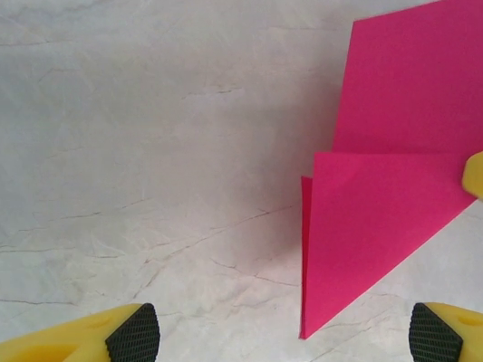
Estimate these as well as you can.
Would moving the gripper 0.3 meters in its pointing direction leave it still before the pink paper at column 439, row 89? Yes or no?
=> no
For the fingers to point straight at the pink paper at column 439, row 89, how much horizontal and vertical travel is needed? Measure in metres.
=> right: 0.087, up: 0.036
